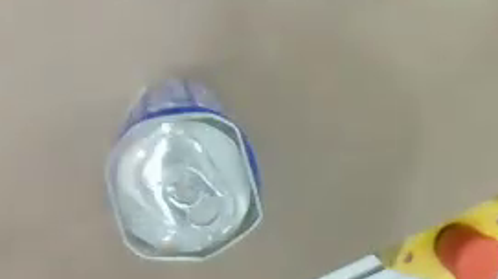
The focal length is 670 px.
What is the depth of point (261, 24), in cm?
33.4
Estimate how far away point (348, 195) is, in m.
0.364
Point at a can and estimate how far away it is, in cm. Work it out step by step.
Pixel: (182, 169)
Edges: (109, 191), (252, 149)
Apparent size = sqrt((252 - 109)^2 + (191 - 149)^2) = 149 px
True size ≈ 5.2 cm
Depth = focal length * true size / apparent size = 670 * 5.2 / 149 = 23.4 cm
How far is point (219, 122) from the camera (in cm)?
23.4
